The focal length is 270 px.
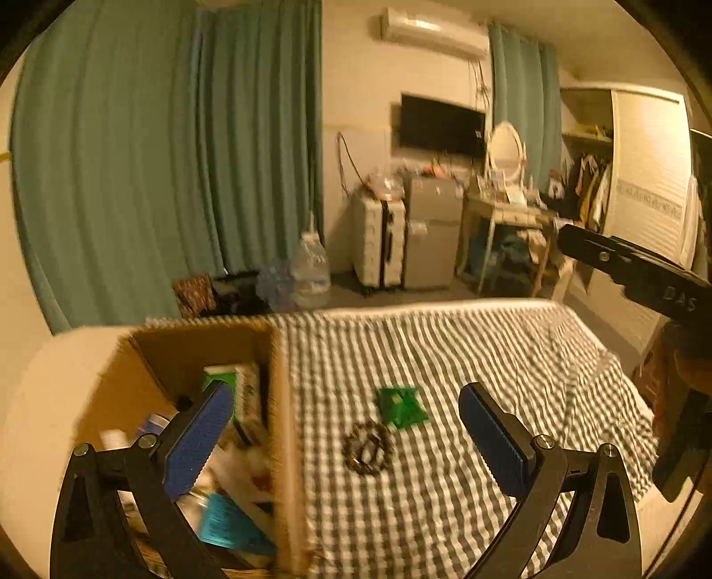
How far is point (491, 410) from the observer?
0.263ft

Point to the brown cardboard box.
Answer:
[276, 356]

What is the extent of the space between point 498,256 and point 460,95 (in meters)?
1.329

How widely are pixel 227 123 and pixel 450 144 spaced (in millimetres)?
1668

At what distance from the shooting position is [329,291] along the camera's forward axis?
190.5cm

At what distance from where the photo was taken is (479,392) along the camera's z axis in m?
0.090

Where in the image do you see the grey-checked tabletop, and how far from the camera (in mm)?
(490, 356), 457 mm

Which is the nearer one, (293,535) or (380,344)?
(293,535)

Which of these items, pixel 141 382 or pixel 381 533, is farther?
pixel 141 382

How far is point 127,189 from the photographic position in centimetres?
83.2

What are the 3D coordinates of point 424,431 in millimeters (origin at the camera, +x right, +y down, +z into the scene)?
(111, 177, 343)

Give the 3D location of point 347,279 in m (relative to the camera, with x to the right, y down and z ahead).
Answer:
(0.019, -0.195, 2.073)

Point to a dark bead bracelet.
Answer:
[368, 449]

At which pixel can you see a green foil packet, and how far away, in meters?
[401,406], 0.361 meters

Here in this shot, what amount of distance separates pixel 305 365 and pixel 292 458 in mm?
219

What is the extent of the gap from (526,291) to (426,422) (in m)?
1.684

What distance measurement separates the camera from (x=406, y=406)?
36.1 centimetres

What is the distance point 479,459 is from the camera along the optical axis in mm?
297

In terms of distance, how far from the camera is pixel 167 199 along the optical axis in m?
1.296

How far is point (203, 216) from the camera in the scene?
70.29 inches

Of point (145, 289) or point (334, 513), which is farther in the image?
point (145, 289)
